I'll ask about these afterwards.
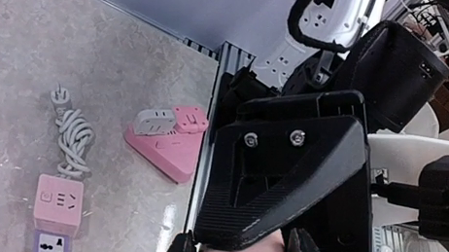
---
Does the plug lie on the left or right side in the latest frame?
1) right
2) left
2
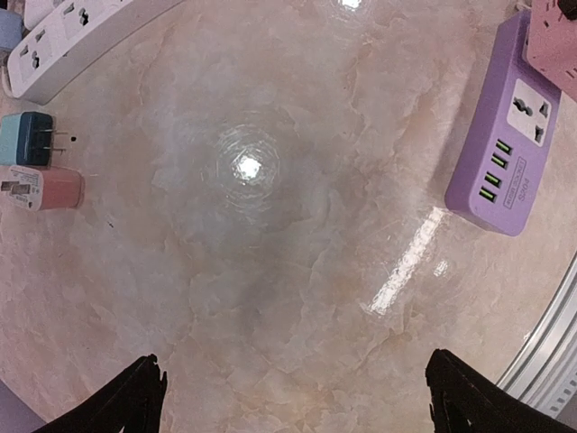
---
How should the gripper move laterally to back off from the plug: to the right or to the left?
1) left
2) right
2
